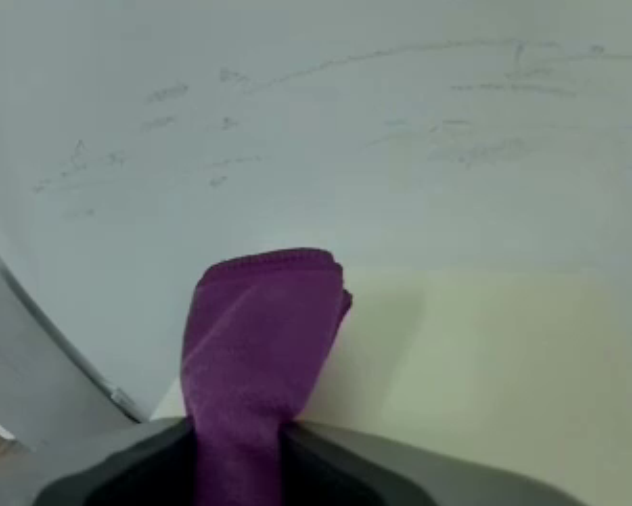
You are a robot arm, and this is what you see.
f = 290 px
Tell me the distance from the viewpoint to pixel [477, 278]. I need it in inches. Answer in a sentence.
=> The distance between the camera and pixel [477, 278] comes out to 7.3 inches.
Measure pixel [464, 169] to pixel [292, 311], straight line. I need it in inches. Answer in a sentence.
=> The estimated distance from pixel [292, 311] to pixel [464, 169] is 4.9 inches.
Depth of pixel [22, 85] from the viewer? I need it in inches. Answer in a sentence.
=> Looking through the camera, pixel [22, 85] is about 6.9 inches away.
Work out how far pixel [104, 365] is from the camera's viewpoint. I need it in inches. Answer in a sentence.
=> In this image, the depth of pixel [104, 365] is roughly 21.7 inches.
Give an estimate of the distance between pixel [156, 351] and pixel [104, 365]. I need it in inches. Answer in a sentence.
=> Between pixel [156, 351] and pixel [104, 365], the distance is 13.1 inches.
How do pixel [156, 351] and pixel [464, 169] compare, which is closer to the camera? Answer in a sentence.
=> Looking at pixel [156, 351] and pixel [464, 169], what sits nearer the lens is pixel [464, 169].
